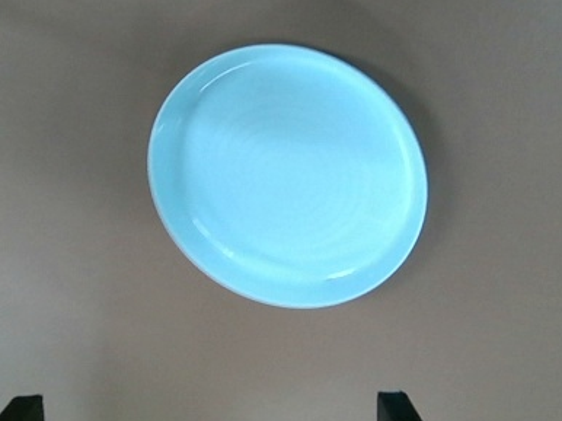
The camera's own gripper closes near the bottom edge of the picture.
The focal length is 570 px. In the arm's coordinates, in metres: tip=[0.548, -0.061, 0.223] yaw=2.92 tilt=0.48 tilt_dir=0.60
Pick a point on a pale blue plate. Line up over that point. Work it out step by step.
Pale blue plate: pixel (289, 166)
Going straight down, the gripper lands at: (346, 142)
Error right in the picture ≈ -0.036 m
Error up in the picture ≈ -0.021 m
Picture right, in the arm's axes = (cos(yaw), sin(yaw)) = (cos(2.92), sin(2.92)) = (-0.976, 0.220)
Picture up, in the arm's axes = (-sin(yaw), cos(yaw)) = (-0.220, -0.976)
Move = error right * picture right + error up * picture up = -0.036 * (-0.976, 0.220) + (-0.021) * (-0.220, -0.976) = (0.040, 0.013) m
New position = tip + move = (0.548, -0.061) + (0.040, 0.013) = (0.588, -0.048) m
Length of the move = sqrt(0.040^2 + 0.013^2) = 0.042 m
Lined up before the move (within 0.02 m)? 0.042 >= 0.02, so no
